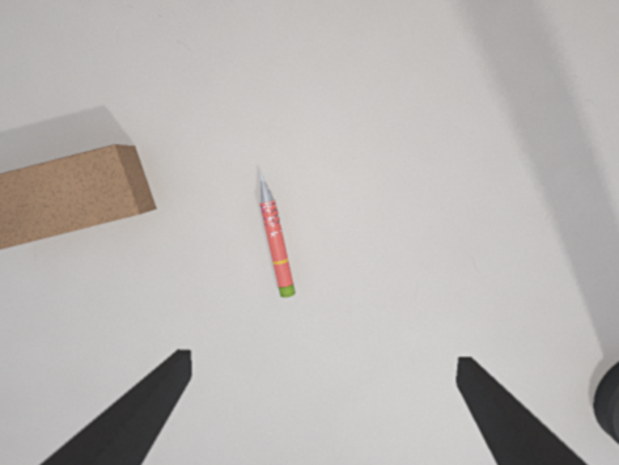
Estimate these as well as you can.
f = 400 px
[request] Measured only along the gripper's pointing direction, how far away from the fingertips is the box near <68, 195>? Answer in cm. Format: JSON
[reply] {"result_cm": 14.9}
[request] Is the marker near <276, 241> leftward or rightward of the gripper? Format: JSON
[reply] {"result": "left"}
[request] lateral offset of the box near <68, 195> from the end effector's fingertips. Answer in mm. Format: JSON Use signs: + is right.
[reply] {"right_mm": -171}
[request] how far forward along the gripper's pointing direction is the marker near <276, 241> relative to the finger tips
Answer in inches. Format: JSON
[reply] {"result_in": 6.9}
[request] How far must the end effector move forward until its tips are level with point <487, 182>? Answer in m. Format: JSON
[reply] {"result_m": 0.193}
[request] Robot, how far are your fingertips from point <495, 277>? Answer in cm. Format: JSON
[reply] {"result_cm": 23.7}
